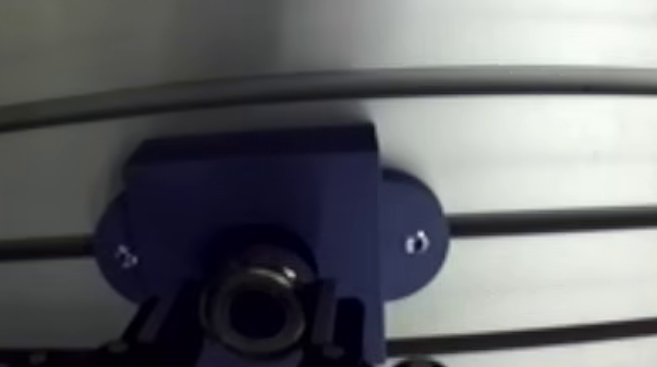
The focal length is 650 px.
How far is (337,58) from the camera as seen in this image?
0.192 metres

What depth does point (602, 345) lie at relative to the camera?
0.768 feet

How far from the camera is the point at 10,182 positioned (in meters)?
0.210

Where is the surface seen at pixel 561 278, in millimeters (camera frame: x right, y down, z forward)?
(84, 34, 221)

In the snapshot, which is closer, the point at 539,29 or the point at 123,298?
the point at 539,29

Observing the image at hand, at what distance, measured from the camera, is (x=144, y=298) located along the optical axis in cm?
21.5

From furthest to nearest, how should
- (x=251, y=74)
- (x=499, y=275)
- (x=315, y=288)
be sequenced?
1. (x=499, y=275)
2. (x=251, y=74)
3. (x=315, y=288)

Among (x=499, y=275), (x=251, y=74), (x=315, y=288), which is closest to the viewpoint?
(x=315, y=288)

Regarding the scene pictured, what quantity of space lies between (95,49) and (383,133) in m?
0.095

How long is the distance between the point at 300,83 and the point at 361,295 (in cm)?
6.8

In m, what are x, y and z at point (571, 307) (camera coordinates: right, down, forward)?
(0.091, 0.045, 0.226)

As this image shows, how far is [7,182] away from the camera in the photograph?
210mm

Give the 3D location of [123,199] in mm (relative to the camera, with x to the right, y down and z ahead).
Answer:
(-67, 4, 206)

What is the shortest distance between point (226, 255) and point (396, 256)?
0.187 feet

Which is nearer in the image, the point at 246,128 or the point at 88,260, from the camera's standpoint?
the point at 246,128

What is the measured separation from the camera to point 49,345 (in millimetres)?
238

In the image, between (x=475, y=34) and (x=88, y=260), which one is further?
(x=88, y=260)

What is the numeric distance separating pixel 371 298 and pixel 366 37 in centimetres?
7.9

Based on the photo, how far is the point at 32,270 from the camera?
224mm

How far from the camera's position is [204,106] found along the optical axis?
0.658 ft

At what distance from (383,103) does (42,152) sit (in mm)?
115

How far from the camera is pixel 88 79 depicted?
19.5 cm

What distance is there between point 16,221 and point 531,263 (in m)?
0.186
